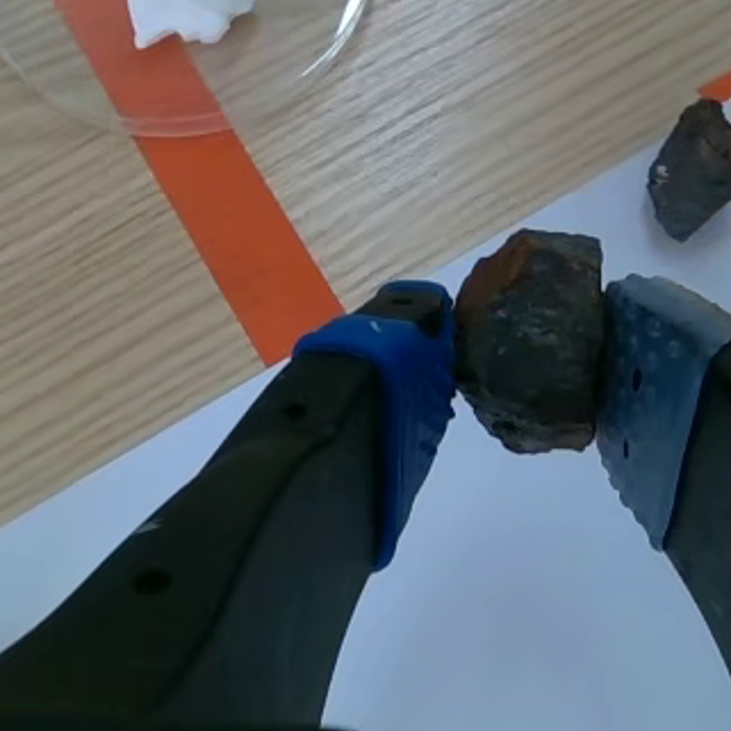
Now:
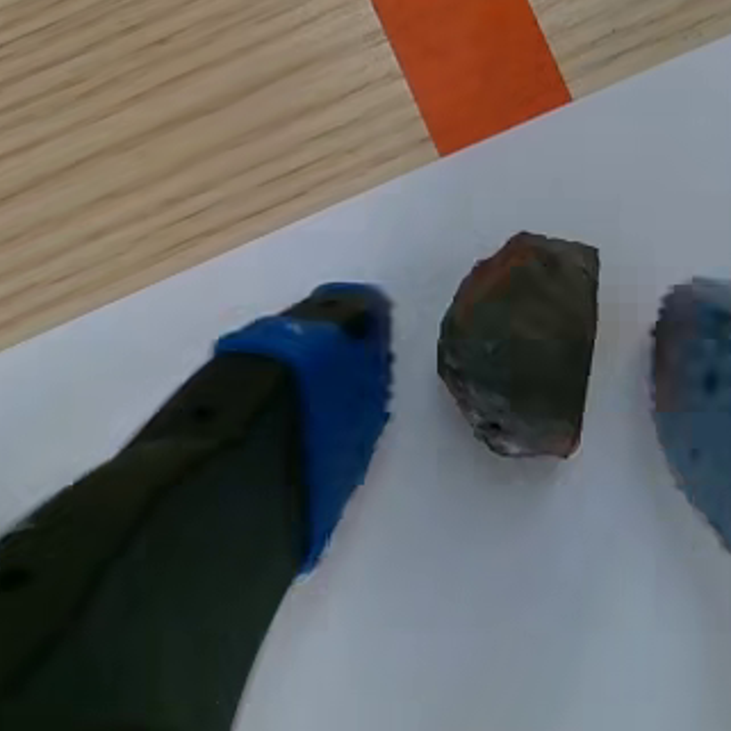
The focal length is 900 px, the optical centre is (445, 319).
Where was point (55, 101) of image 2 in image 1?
[5, 366]
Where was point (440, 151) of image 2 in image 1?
[266, 365]
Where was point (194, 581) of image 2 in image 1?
on the gripper
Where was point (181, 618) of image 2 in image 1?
on the gripper
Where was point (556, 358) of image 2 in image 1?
moved
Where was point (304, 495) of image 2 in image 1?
on the gripper
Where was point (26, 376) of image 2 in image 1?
out of view
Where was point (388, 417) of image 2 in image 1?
moved
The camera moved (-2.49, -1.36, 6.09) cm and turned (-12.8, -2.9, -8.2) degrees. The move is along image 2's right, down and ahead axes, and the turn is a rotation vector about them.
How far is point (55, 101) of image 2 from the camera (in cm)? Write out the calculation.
Match in image 1: (5, 366)
Lens distortion: small
Without the rotation = (5, 366) rotated by (12.8, 2.9, 8.2) degrees = (64, 105)
Parallax in x = 64 - 55 = 9 px, too small to triangulate
Estimated depth ≈ 12.3 cm
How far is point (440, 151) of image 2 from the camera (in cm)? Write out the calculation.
Match in image 1: (266, 365)
Lens distortion: small
Without the rotation = (266, 365) rotated by (12.8, 2.9, 8.2) degrees = (320, 140)
Parallax in x = 320 - 440 = -120 px
Pixels from centre = 320 - 445 = -125 px
Depth = (focal length · move right - pixels from centre · move ahead) / parallax = (900 · (-2.49) - (-125) · 6.09) / (-120) = (-2241 - (-761.25)) / (-120) = -1479.75 / (-120) = 12.3 cm
